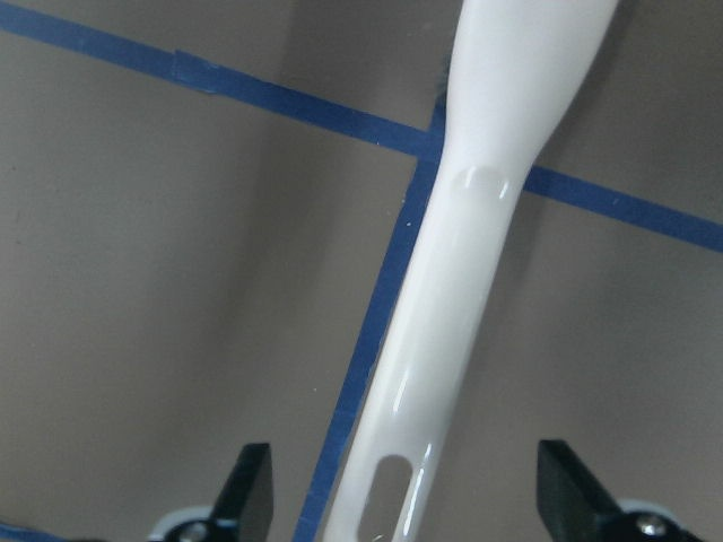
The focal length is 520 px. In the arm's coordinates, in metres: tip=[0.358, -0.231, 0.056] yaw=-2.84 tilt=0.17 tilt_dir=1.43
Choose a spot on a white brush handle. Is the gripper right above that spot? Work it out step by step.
White brush handle: pixel (452, 305)
Spot straight below the gripper: (403, 463)
Error right in the image ≈ 0.013 m
Error up in the image ≈ 0.053 m
Image right, in the arm's axes = (cos(yaw), sin(yaw)) = (cos(-2.84), sin(-2.84)) = (-0.955, -0.297)
Image up, in the arm's axes = (-sin(yaw), cos(yaw)) = (0.297, -0.955)
Move = error right × image right + error up × image up = 0.013 × (-0.955, -0.297) + 0.053 × (0.297, -0.955) = (0.003, -0.054) m
New position = tip + move = (0.358, -0.231) + (0.003, -0.054) = (0.361, -0.285) m
Distance to move = √(0.003² + (-0.054)²) = 0.054 m
Lined up (within 0.02 m)? 0.054 ≥ 0.02, so no
